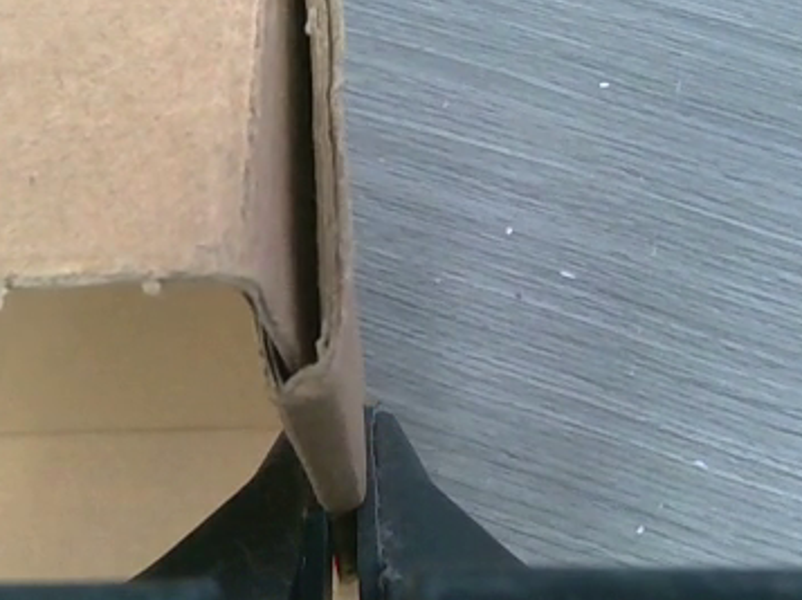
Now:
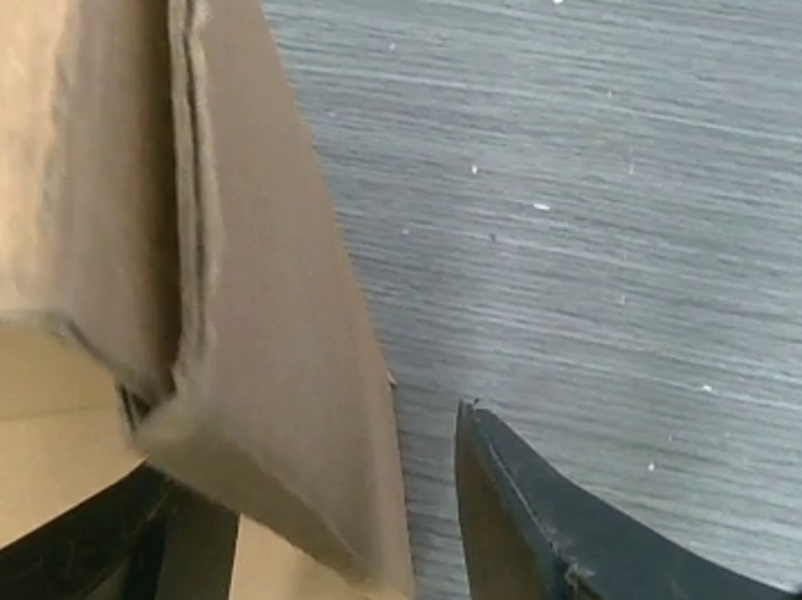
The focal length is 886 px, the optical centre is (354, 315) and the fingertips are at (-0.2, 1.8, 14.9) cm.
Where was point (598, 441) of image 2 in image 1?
[594, 500]
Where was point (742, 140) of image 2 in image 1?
[758, 239]
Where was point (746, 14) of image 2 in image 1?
[775, 123]
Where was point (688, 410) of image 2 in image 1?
[680, 481]
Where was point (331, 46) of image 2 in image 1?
[388, 96]
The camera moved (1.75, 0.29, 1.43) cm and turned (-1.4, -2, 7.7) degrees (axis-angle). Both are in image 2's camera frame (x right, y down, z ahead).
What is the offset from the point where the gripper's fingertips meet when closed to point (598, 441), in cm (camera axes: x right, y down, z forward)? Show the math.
Match in image 1: (594, 500)
Lens distortion: small
Corrected for the turn = (594, 500) rotated by (1.4, 2, -7.7) degrees = (648, 443)
Disparity in x = 648 - 598 = 50 px
Pixels from centre = 648 - 354 = 294 px
Depth = (focal length · move right - pixels from centre · move ahead) / disparity = (886 · 1.75 - 294 · 1.43) / 50 = (1550.5 - 420.42) / 50 = 1130.08 / 50 = 22.6 cm
Right of the camera = (x - centre x) · depth / focal length = (598 - 354) · 22.6 / 886 = 6.2 cm
Down from the camera = (y - centre y) · depth / focal length = (441 - 315) · 22.6 / 886 = 3.2 cm
Offset = (right, down, depth) - fingertips = (6.2, 3.2, 22.6) - (-0.2, 1.8, 14.9) = (6.4, 1.4, 7.7) cm
Between the fingers? no
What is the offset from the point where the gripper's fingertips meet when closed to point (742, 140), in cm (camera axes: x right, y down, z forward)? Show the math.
Match in image 1: (758, 239)
Lens distortion: small
Corrected for the turn = (758, 239) rotated by (1.4, 2, -7.7) degrees = (782, 159)
Disparity in x = 782 - 742 = 40 px
Pixels from centre = 782 - 354 = 428 px
Depth = (focal length · move right - pixels from centre · move ahead) / disparity = (886 · 1.75 - 428 · 1.43) / 40 = (1550.5 - 612.04) / 40 = 938.46 / 40 = 23.5 cm
Right of the camera = (x - centre x) · depth / focal length = (742 - 354) · 23.5 / 886 = 10.3 cm
Down from the camera = (y - centre y) · depth / focal length = (140 - 315) · 23.5 / 886 = -4.6 cm
Offset = (right, down, depth) - fingertips = (10.3, -4.6, 23.5) - (-0.2, 1.8, 14.9) = (10.5, -6.4, 8.6) cm
Between the fingers? no
